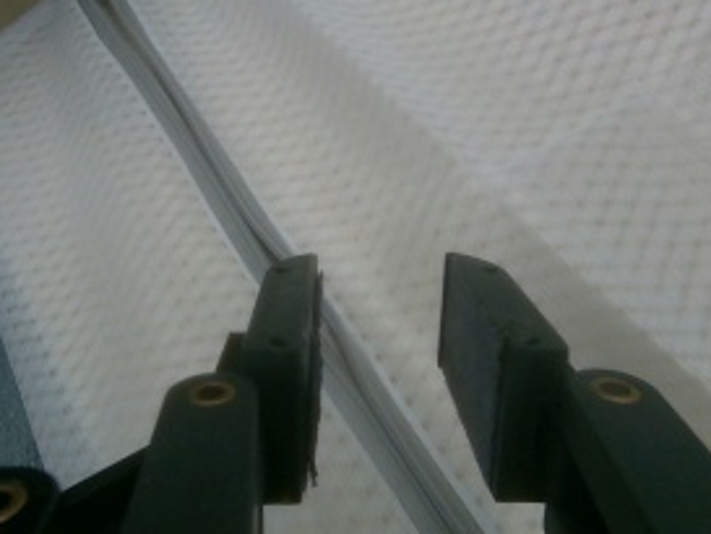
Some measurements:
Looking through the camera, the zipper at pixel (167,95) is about 21 cm away.
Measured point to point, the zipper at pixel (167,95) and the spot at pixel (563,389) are 19 cm apart.
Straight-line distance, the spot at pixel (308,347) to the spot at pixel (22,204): 18 cm.
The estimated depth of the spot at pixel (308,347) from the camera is 8 cm.
